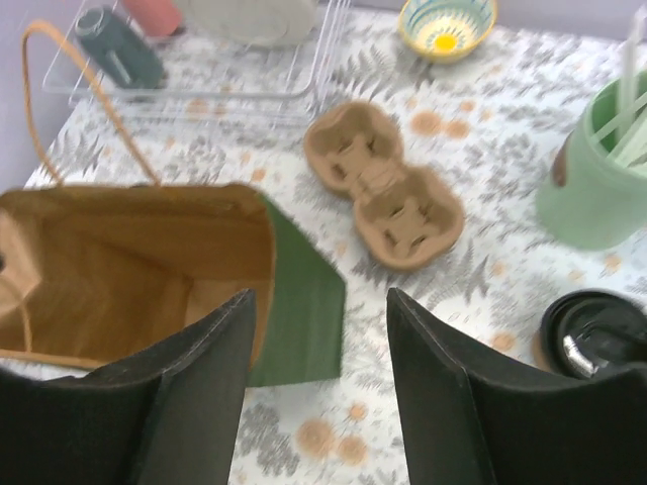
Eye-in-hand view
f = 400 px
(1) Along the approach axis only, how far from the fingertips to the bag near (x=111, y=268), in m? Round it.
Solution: roughly 0.14m
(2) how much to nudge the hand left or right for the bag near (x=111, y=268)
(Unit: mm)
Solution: 195mm left
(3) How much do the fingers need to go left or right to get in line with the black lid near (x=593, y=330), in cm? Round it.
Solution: 22cm right
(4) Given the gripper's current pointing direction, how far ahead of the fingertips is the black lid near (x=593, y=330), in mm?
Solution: roughly 70mm
